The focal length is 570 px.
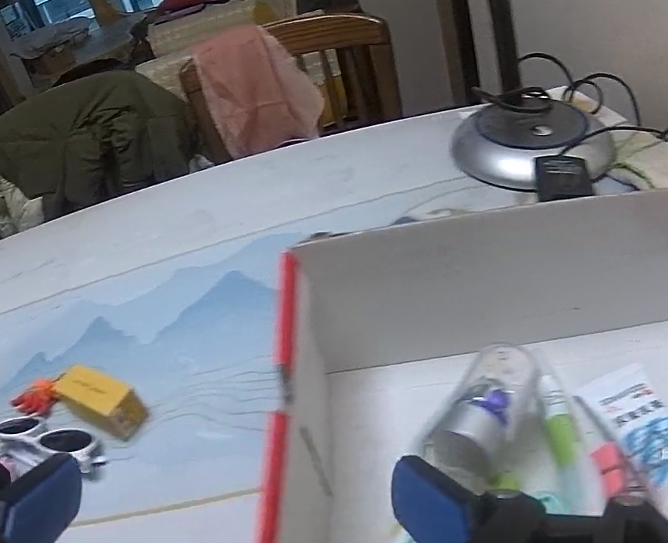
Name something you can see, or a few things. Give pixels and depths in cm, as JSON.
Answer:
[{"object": "red box", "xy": [386, 400], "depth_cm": 37.1}]

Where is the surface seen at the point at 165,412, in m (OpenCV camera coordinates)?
(-0.123, 0.104, 0.402)

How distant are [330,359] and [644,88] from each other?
0.572m

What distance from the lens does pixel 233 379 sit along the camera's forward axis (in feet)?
1.369

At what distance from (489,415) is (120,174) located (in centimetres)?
124.9

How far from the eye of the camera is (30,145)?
1241 millimetres

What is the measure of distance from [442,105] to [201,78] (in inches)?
54.98

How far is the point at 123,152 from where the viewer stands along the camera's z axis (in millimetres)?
1280

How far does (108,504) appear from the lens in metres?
0.342

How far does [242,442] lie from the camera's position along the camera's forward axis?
368 mm

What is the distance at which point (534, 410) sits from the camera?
329mm

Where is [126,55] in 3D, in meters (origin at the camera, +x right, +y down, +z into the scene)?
(-1.200, -1.331, 3.151)

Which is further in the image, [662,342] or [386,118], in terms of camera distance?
[386,118]

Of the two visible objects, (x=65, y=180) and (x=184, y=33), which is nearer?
(x=65, y=180)

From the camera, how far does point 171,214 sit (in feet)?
2.088

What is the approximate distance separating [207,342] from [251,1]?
248.0 cm

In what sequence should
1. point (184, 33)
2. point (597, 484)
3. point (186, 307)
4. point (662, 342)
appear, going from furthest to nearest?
point (184, 33) → point (186, 307) → point (662, 342) → point (597, 484)

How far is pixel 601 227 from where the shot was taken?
0.331 m
